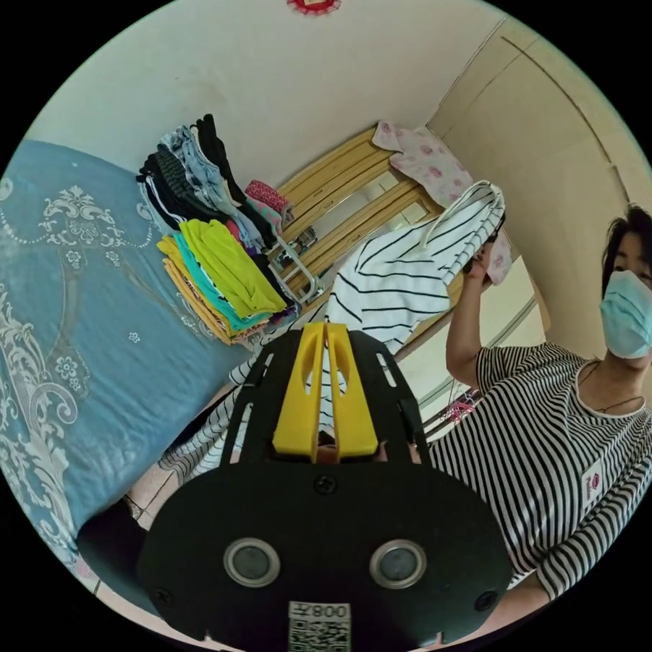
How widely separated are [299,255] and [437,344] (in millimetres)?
1848

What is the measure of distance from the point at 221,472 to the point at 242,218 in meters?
1.683

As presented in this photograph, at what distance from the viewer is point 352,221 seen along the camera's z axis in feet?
6.491

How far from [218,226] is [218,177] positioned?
0.230 m

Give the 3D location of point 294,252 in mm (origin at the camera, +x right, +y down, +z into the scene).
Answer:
(-307, -722, 1922)

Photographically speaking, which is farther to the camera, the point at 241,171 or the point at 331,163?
the point at 331,163

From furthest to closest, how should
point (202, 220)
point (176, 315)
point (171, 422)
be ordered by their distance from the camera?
point (202, 220), point (176, 315), point (171, 422)

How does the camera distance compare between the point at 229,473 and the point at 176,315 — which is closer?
the point at 229,473

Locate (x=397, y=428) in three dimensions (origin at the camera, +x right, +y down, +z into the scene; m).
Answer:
(0.026, 0.037, 0.065)

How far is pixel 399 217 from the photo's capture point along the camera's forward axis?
1.987m

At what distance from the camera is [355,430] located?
0.065 m

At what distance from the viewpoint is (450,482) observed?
4.4cm

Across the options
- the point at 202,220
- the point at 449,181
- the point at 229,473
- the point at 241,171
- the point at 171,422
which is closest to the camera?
the point at 229,473

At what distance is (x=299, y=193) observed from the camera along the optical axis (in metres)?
1.886

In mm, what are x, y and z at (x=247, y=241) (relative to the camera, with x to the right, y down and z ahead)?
(-592, -644, 1402)

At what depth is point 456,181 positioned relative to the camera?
1.730 meters

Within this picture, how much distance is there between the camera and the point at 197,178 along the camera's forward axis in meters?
0.629

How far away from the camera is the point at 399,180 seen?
1.886 m

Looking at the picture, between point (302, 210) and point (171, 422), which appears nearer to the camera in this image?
point (171, 422)

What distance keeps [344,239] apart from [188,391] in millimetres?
1982

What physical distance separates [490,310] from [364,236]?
1.808 meters

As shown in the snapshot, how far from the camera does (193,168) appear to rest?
0.605 metres

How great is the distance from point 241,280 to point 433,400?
2551 mm
